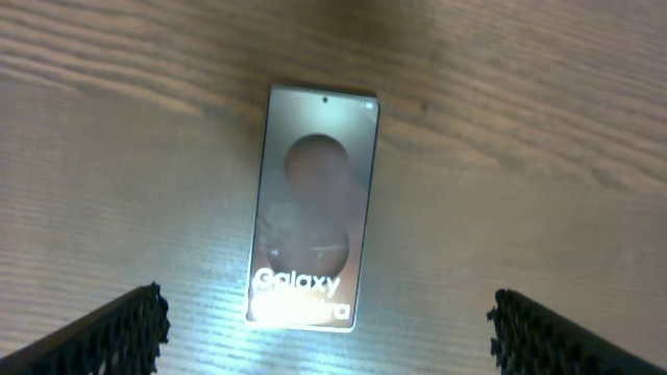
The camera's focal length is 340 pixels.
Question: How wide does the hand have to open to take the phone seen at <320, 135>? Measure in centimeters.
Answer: 7.5

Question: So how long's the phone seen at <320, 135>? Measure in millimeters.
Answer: 164

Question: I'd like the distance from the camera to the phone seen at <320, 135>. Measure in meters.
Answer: 0.228

